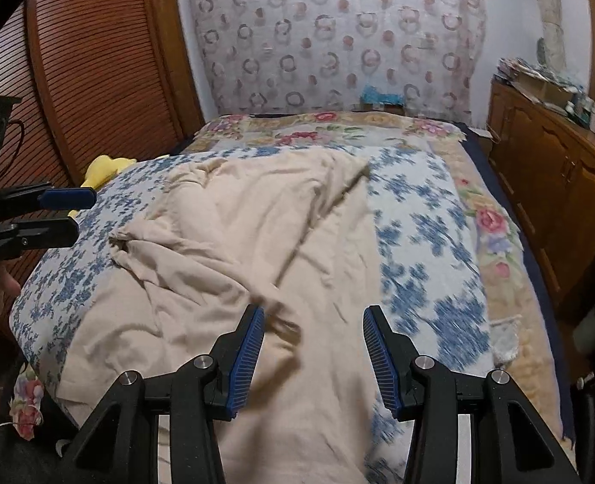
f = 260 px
the point at x=205, y=113 depth estimate:
2.20 metres
depth at the point at x=123, y=74:
0.89 metres
relative depth the point at x=413, y=102 wrt the point at x=393, y=132:
0.53 metres
range to the point at x=157, y=119:
1.21 metres
the point at x=420, y=243 distance from viewpoint:
0.24 metres
the point at x=464, y=282 depth estimate:
0.20 metres
real distance the point at x=413, y=102 to the point at x=393, y=132:
0.86 metres
